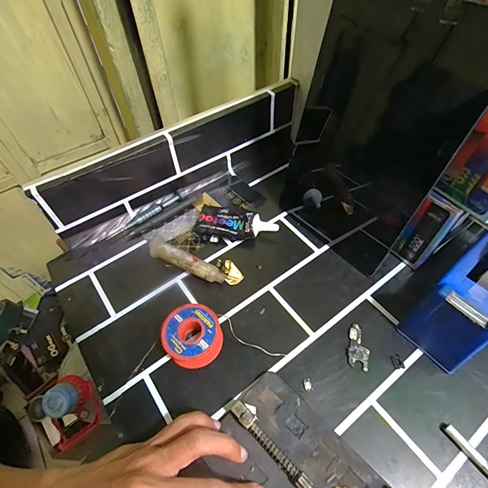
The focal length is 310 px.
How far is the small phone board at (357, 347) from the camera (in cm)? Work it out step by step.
Opposite edges: (357, 323), (353, 367)
Actual size across the view ~ 4.2 cm
Size in pixels = sqrt((357 - 353)**2 + (367 - 323)**2) = 44 px
Distance = focal length * actual size / size in pixels = 310 * 4.2 / 44 = 29.6 cm
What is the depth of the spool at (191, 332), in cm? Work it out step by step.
Opposite edges: (191, 303), (191, 369)
Actual size across the view ~ 6.3 cm
Size in pixels = 369 - 303 = 66 px
Distance = focal length * actual size / size in pixels = 310 * 6.3 / 66 = 29.6 cm
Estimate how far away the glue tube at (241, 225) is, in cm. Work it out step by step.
Opposite edges: (195, 221), (278, 231)
Actual size across the view ~ 10.1 cm
Size in pixels = sqrt((278 - 195)**2 + (231 - 221)**2) = 84 px
Distance = focal length * actual size / size in pixels = 310 * 10.1 / 84 = 37.3 cm
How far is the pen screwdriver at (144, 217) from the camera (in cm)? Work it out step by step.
Opposite edges: (113, 237), (178, 190)
Actual size across the view ~ 10.3 cm
Size in pixels = sqrt((178 - 113)**2 + (237 - 190)**2) = 80 px
Distance = focal length * actual size / size in pixels = 310 * 10.3 / 80 = 39.9 cm
